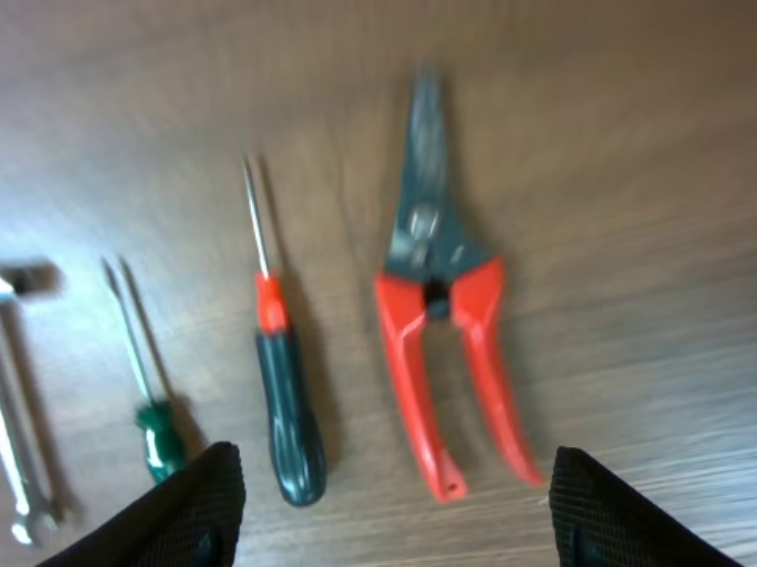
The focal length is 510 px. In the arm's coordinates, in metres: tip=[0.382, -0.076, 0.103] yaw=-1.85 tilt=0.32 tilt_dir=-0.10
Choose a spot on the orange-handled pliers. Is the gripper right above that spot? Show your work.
Orange-handled pliers: pixel (440, 277)
Going straight down, the gripper lands at: (413, 337)
Gap right in the image ≈ 0.010 m
Gap up in the image ≈ 0.024 m
Image right, in the arm's axes = (cos(yaw), sin(yaw)) = (cos(-1.85), sin(-1.85)) = (-0.276, -0.961)
Image up, in the arm's axes = (-sin(yaw), cos(yaw)) = (0.961, -0.276)
Move = gap right · image right + gap up · image up = 0.010 · (-0.276, -0.961) + 0.024 · (0.961, -0.276) = (0.020, -0.016) m
Target = tip + move = (0.382, -0.076) + (0.020, -0.016) = (0.402, -0.092) m
Length of the move = √(0.020² + (-0.016)²) = 0.026 m
Lined up (within 0.02 m)? 0.026 ≥ 0.02, so no
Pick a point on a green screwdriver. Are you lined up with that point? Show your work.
Green screwdriver: pixel (153, 418)
Going straight down, the gripper lands at: (413, 337)
Gap right in the image ≈ -0.113 m
Gap up in the image ≈ -0.039 m
Image right, in the arm's axes = (cos(yaw), sin(yaw)) = (cos(-1.85), sin(-1.85)) = (-0.276, -0.961)
Image up, in the arm's axes = (-sin(yaw), cos(yaw)) = (0.961, -0.276)
Move = gap right · image right + gap up · image up = -0.113 · (-0.276, -0.961) + (-0.039) · (0.961, -0.276) = (-0.006, 0.119) m
Target = tip + move = (0.382, -0.076) + (-0.006, 0.119) = (0.376, 0.043) m
Length of the move = √((-0.006)² + 0.119²) = 0.119 m
Lined up (within 0.02 m)? 0.119 ≥ 0.02, so no
